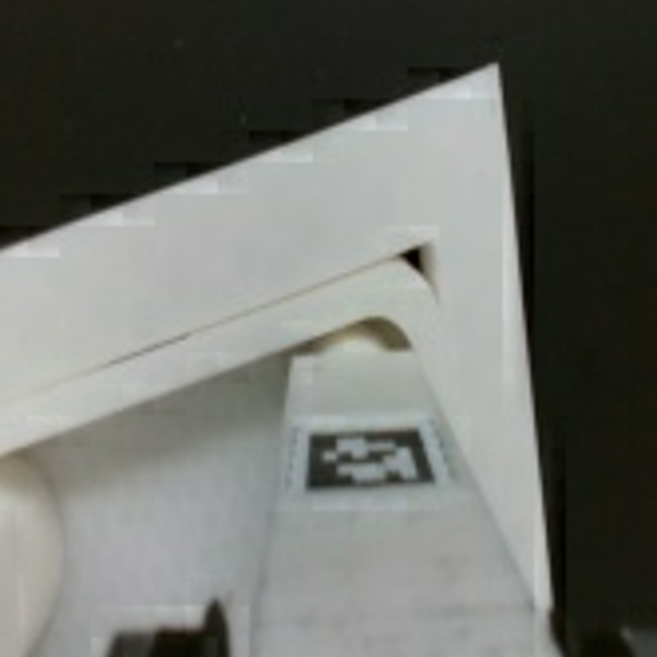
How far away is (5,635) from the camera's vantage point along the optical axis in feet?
0.511

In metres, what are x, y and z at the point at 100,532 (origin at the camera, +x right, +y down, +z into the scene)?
(-0.067, 0.034, 0.186)

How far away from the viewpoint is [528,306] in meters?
0.183

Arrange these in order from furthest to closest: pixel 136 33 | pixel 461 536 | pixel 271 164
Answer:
pixel 136 33 > pixel 271 164 > pixel 461 536

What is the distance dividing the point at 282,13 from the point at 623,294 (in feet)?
0.360

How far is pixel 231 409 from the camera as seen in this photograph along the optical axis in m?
0.183

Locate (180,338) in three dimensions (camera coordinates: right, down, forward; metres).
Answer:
(-0.036, 0.001, 0.155)

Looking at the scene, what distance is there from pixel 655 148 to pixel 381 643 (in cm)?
15.5

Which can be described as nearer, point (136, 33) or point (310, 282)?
point (310, 282)

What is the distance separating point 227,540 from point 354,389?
68mm

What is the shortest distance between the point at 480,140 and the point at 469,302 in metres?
0.022

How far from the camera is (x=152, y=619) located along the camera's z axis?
0.188 meters

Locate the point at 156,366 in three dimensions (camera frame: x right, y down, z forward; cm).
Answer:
(-4.2, 0.5, 15.4)

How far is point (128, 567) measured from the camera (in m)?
0.187

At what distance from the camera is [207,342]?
15.4cm

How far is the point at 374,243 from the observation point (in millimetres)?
153

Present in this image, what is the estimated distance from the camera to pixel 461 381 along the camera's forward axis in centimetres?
15.6

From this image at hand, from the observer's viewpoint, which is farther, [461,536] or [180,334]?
[180,334]

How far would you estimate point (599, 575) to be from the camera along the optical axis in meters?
0.189

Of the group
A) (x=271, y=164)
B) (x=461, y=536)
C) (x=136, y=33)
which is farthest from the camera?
(x=136, y=33)

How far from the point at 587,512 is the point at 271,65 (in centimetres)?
12.1

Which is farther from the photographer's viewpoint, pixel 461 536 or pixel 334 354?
pixel 334 354
